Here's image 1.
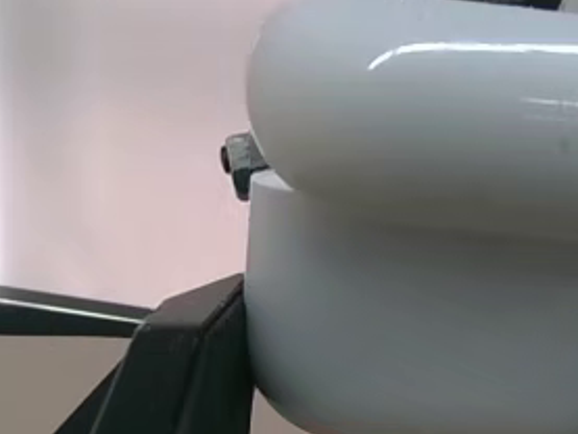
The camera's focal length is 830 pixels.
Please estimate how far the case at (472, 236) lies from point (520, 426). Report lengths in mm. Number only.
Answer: 22
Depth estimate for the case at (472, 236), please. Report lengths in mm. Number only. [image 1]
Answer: 83
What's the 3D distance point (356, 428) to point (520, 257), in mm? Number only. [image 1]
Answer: 27
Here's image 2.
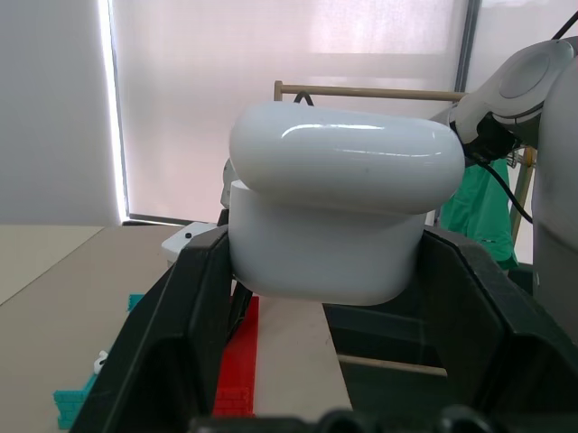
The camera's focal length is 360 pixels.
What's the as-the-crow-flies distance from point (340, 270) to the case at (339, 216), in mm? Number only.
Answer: 14
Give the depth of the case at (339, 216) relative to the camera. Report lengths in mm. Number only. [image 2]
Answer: 85
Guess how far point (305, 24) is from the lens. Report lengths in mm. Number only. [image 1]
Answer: 76
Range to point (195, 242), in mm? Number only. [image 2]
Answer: 87
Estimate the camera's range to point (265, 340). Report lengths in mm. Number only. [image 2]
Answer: 355
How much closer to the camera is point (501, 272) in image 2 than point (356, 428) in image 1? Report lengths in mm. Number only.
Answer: 21
